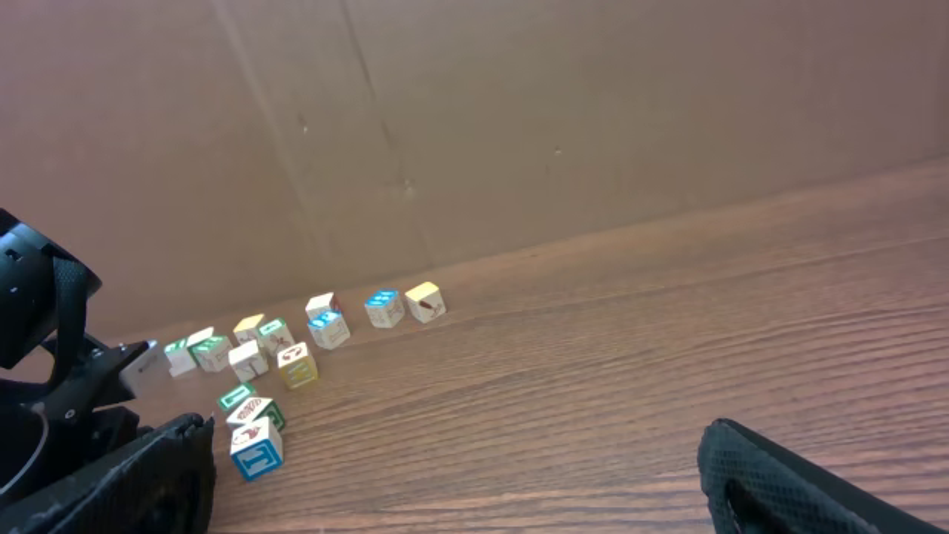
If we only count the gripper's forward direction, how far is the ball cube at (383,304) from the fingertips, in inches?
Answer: Approx. 15 inches.
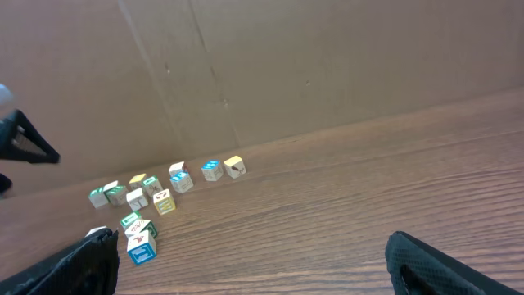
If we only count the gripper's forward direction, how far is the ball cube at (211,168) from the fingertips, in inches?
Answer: Approx. 15 inches.
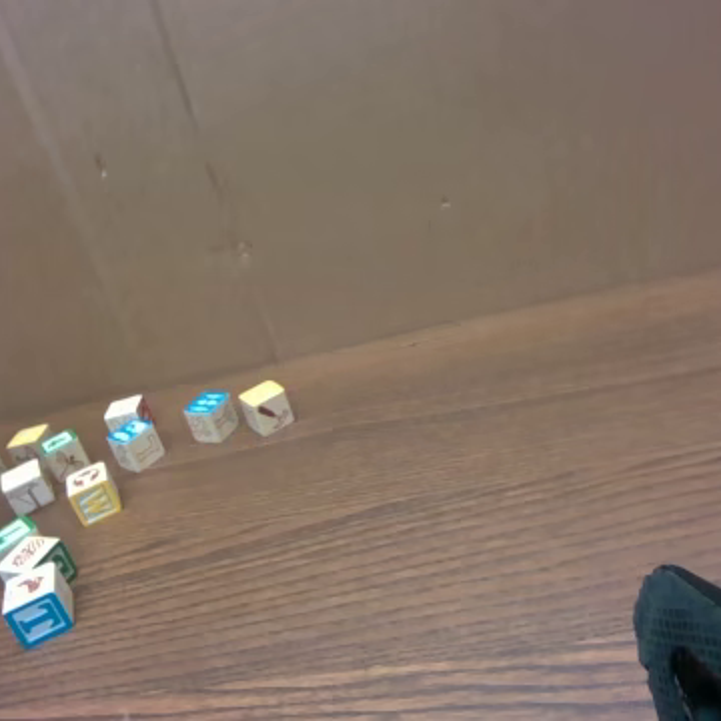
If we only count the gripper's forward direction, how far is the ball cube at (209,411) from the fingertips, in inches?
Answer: Approx. 15 inches.
